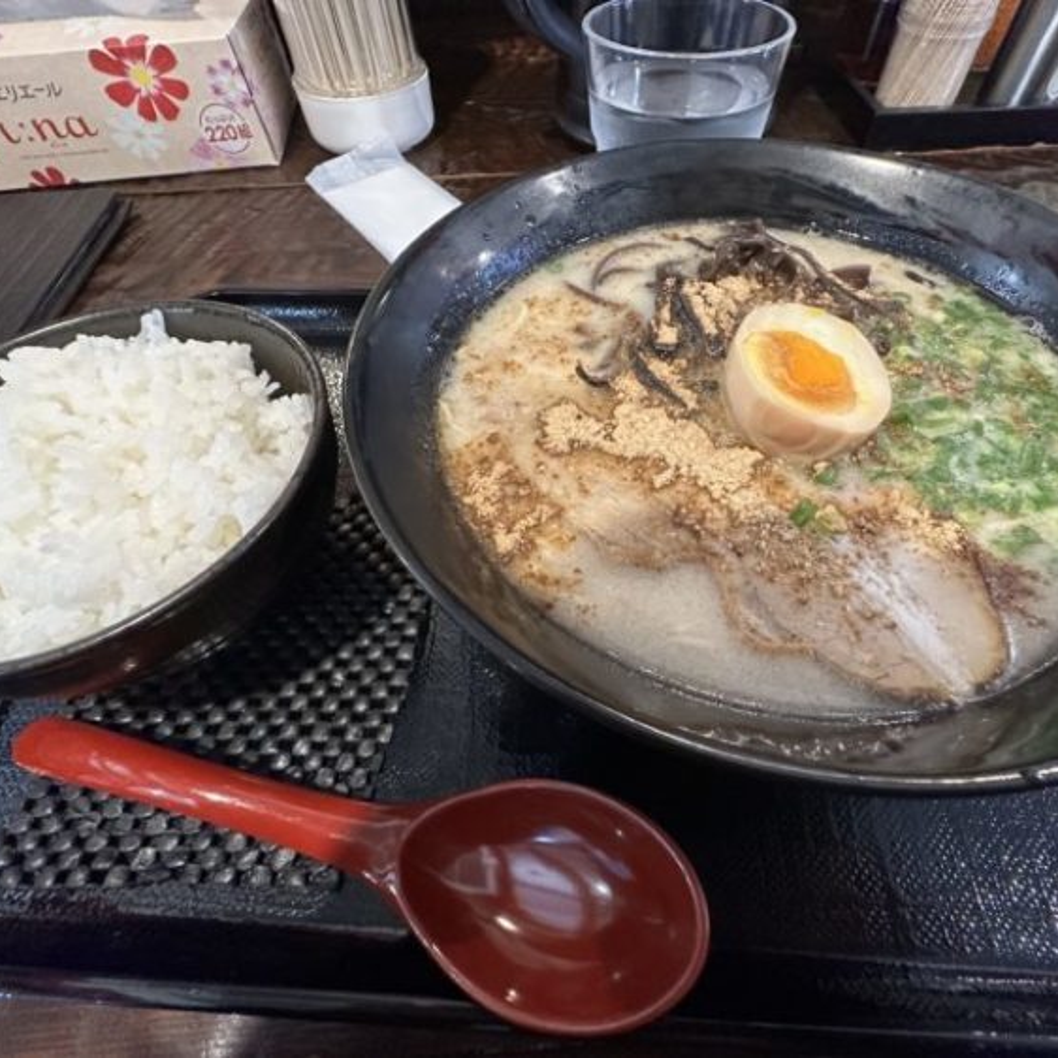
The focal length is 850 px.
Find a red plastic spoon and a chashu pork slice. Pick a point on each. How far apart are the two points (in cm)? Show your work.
Red plastic spoon: at (460, 876), depth ≈ 17.7 cm
Chashu pork slice: at (880, 614), depth ≈ 19.4 cm
Offset across the image ≈ 10.7 cm
Depth offset = 19.4 − 17.7 = 1.7 cm
Distance = √(offset across the image² + depth offset²) = √(10.7² + 1.7²) = 10.8 cm
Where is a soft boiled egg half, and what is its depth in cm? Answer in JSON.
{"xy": [804, 383], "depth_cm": 22.3}
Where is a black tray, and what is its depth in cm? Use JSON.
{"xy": [955, 119], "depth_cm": 37.1}
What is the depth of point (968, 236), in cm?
26.0
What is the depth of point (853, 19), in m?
0.41
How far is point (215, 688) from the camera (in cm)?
20.2
